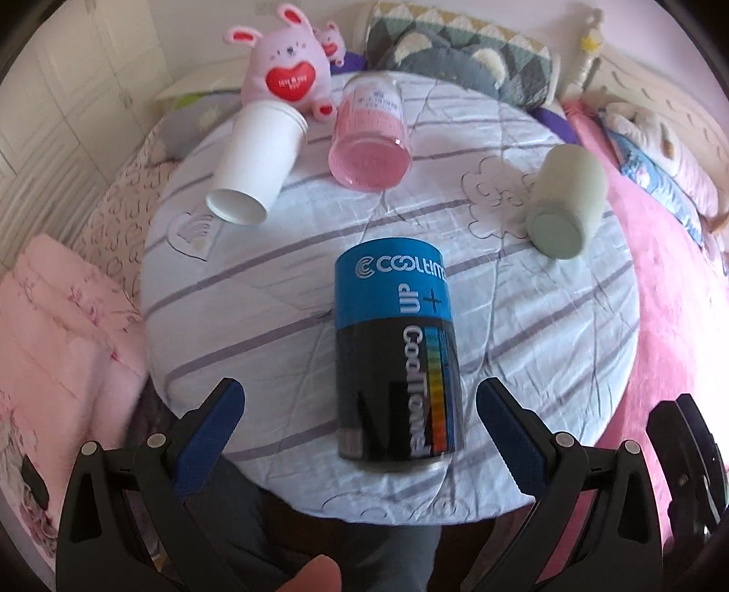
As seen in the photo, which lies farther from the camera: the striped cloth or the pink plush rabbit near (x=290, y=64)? pink plush rabbit
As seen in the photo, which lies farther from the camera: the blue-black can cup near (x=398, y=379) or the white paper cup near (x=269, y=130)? white paper cup
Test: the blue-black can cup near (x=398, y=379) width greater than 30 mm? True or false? true
